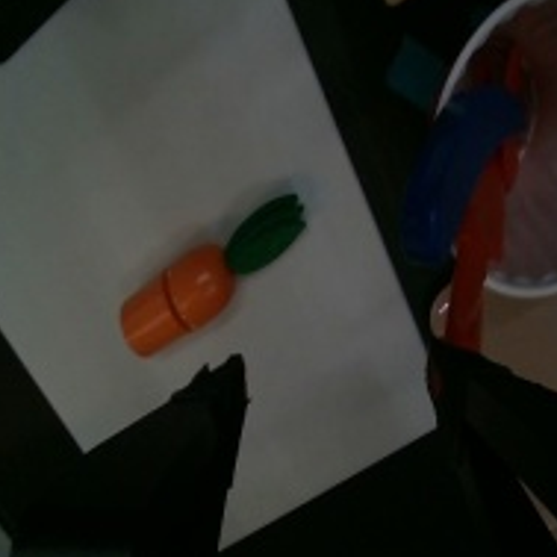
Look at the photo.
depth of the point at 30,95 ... 29.0 cm
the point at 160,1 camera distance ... 27.3 cm
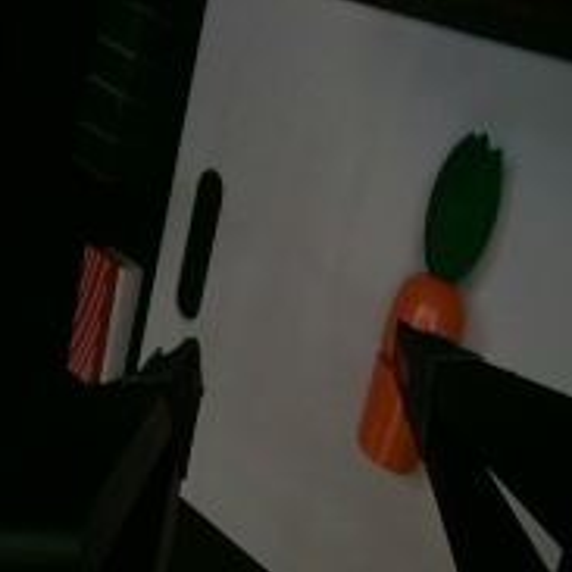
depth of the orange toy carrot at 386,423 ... 25.6 cm
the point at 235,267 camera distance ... 31.9 cm
